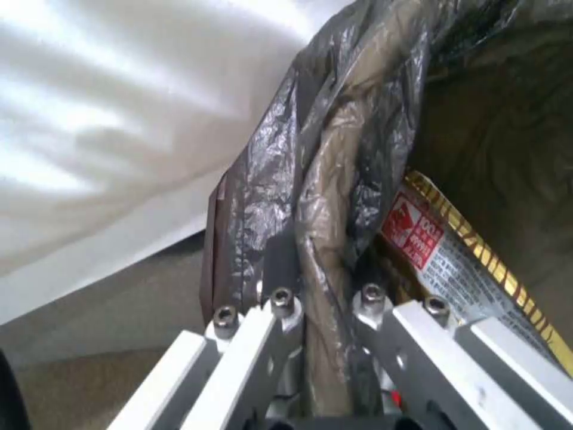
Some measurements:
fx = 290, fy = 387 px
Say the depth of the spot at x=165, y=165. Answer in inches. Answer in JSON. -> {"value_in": 8.3}
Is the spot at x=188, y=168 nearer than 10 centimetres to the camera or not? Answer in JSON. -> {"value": false}
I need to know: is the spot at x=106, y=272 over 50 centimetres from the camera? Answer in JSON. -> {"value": false}
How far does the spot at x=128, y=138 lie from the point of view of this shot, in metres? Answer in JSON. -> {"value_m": 0.183}
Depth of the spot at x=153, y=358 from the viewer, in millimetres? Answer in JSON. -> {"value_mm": 487}
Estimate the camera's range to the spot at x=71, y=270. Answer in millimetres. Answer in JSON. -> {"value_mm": 240}
